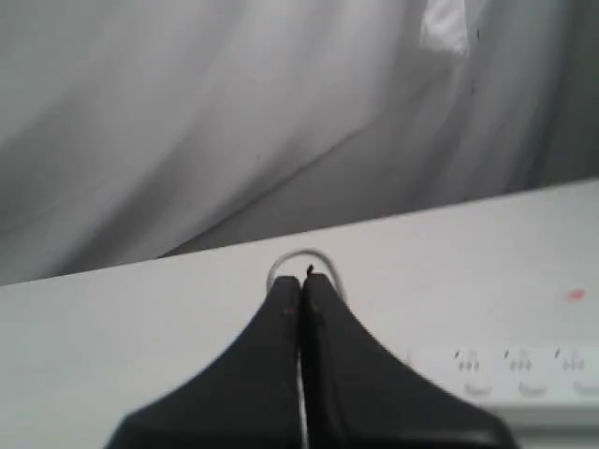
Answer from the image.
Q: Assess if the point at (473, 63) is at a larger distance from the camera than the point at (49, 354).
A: yes
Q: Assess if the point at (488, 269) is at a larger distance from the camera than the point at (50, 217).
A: no
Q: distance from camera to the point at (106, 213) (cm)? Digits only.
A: 87.6
